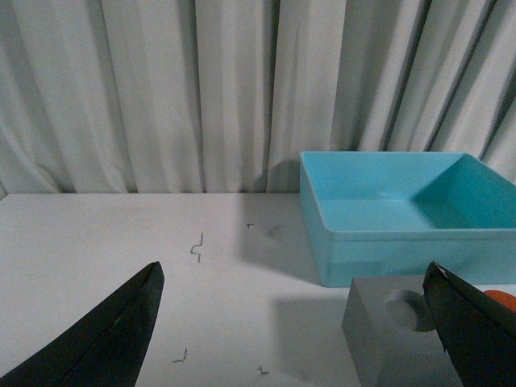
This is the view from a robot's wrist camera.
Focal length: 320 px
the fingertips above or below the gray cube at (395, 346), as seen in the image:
above
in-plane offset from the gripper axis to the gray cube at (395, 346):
right by 107 mm; down by 173 mm
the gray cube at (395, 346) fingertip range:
224 mm
